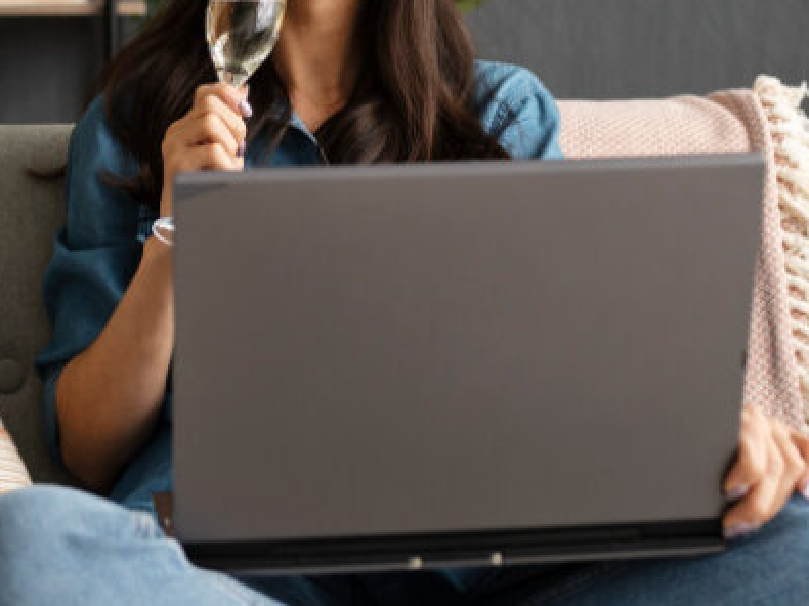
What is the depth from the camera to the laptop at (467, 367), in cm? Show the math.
Edge pixels: (172, 363), (748, 363)
Real size across the view ≈ 34.7 cm
Apparent size = 748 − 172 = 576 px
Focal length ≈ 1730 px
Distance = focal length × real size ÷ apparent size = 1730 × 34.7 ÷ 576 = 104.2 cm
